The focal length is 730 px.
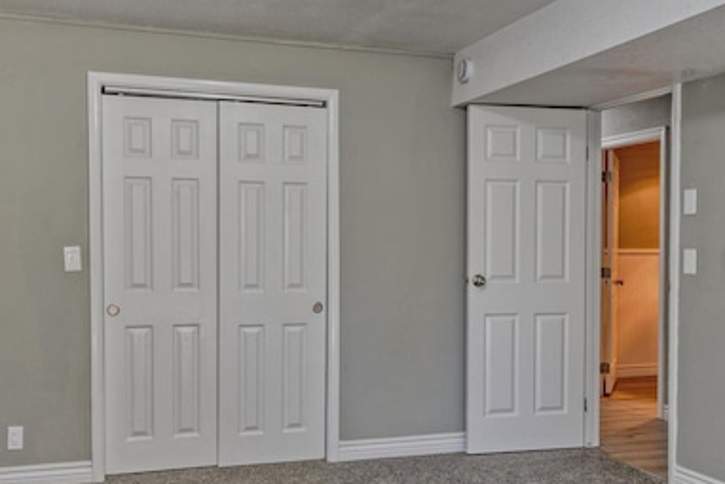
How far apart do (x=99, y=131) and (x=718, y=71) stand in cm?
303

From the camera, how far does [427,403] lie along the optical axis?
429cm

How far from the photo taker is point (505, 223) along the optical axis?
4.31 meters

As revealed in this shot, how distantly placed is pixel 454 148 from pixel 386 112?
47 centimetres

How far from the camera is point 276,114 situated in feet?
13.3

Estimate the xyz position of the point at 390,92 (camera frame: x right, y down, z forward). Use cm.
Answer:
(16, -86, 427)

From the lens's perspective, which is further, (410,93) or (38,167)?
(410,93)

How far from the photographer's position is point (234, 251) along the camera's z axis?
398 cm

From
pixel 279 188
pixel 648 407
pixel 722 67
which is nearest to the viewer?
pixel 722 67

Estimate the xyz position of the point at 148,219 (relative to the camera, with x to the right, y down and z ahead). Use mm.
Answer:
(-1126, -117, 3834)

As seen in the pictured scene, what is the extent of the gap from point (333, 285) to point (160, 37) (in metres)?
1.61

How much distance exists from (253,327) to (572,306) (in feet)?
6.27

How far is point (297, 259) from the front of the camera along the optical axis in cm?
410

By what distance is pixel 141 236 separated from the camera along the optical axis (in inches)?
151

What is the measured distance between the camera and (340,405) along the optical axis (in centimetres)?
412

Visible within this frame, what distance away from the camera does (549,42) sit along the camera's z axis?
345cm

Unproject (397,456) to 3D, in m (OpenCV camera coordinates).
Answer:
(0.20, 1.25, 4.19)

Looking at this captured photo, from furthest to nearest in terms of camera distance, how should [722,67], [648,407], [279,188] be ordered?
[648,407] > [279,188] > [722,67]

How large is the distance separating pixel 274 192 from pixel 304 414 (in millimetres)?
1263

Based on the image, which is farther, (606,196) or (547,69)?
(606,196)

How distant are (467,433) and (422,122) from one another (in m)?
1.85

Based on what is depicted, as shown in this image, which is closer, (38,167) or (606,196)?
(38,167)

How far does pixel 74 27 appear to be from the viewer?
12.2 ft
